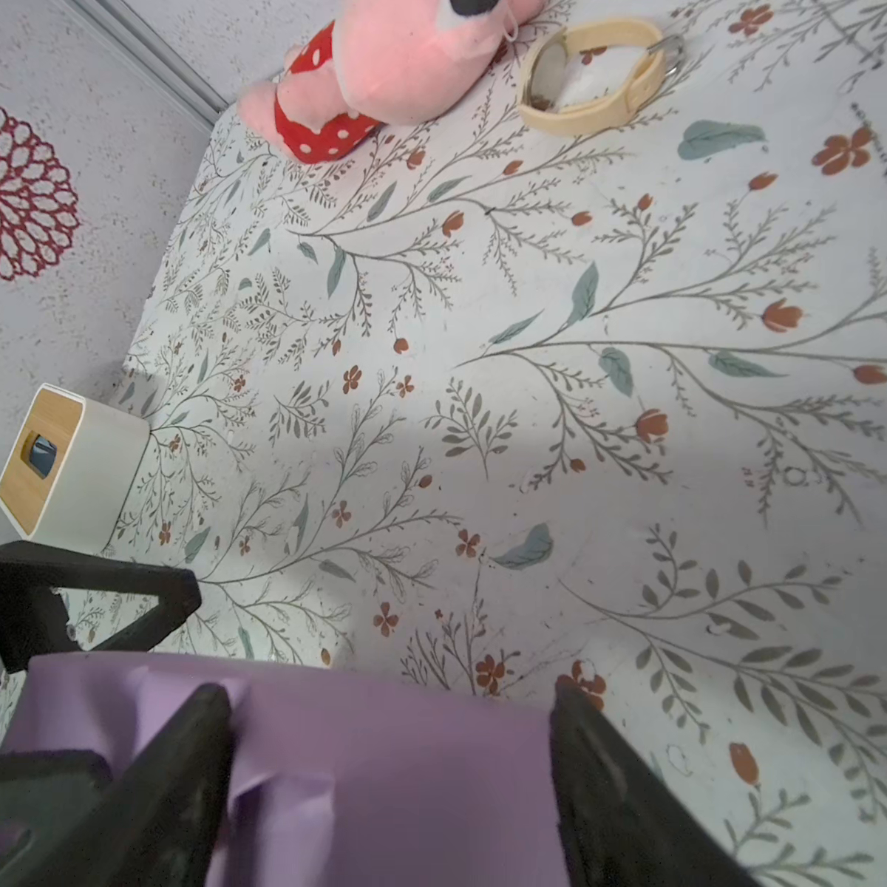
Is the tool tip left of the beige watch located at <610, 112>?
yes

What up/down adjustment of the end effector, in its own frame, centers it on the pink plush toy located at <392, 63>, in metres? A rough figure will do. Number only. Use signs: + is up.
0.13

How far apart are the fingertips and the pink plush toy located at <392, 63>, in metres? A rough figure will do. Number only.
0.30

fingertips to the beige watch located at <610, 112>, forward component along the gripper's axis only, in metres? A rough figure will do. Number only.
0.20

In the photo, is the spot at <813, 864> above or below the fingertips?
below

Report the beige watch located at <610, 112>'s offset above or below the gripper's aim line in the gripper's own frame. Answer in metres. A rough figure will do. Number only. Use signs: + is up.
0.11

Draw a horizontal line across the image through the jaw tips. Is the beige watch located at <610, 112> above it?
yes

